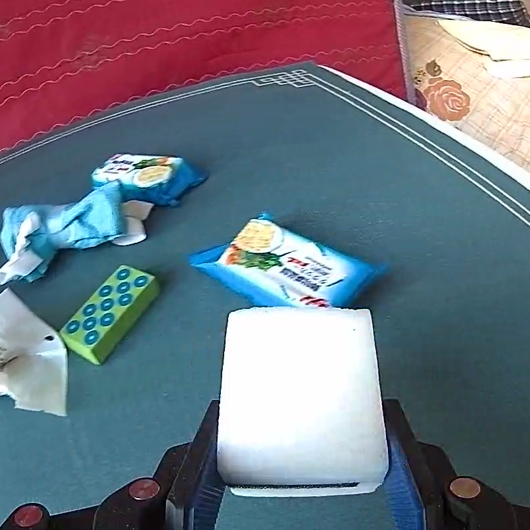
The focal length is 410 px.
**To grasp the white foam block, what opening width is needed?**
around 4.3 cm

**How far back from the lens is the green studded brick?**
around 20.9 cm

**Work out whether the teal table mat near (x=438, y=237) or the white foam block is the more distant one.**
the teal table mat

